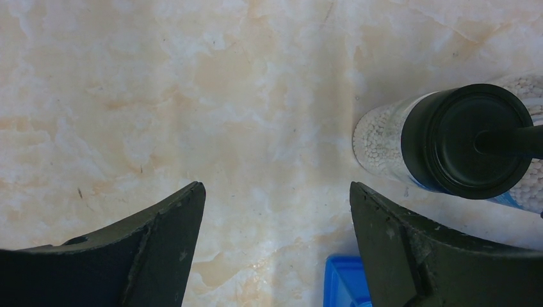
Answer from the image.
Q: lateral offset of the black cap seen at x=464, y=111 from the end effector's fingertips.
(A) left by 0.097 metres
(B) right by 0.097 metres
B
